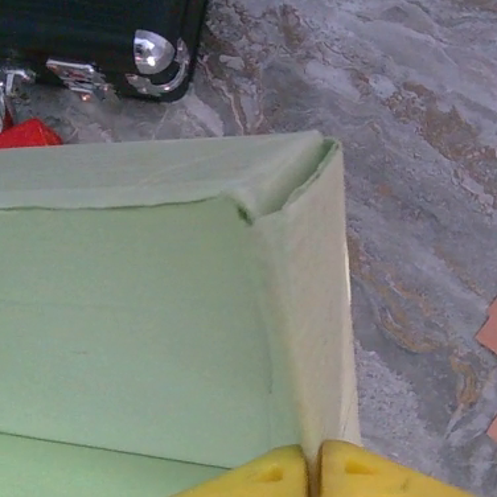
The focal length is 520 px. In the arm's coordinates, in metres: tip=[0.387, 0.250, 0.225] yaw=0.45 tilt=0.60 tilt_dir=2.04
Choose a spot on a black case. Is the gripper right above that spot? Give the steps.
Black case: at (42, 11)
Spot straight below the gripper: (318, 393)
Offset right in the image ≈ -0.131 m
Offset up in the image ≈ 0.192 m
Image right, in the arm's axes = (cos(yaw), sin(yaw)) = (cos(0.45), sin(0.45)) = (0.900, 0.435)
Image up, in the arm's axes = (-sin(yaw), cos(yaw)) = (-0.435, 0.900)
Move = offset right × image right + offset up × image up = -0.131 × (0.900, 0.435) + 0.192 × (-0.435, 0.900) = (-0.201, 0.116) m
Goal = tip + move = (0.387, 0.250) + (-0.201, 0.116) = (0.186, 0.366) m
Length of the move = √((-0.201)² + 0.116²) = 0.232 m
Lined up (within 0.02 m)? 0.232 ≥ 0.02, so no
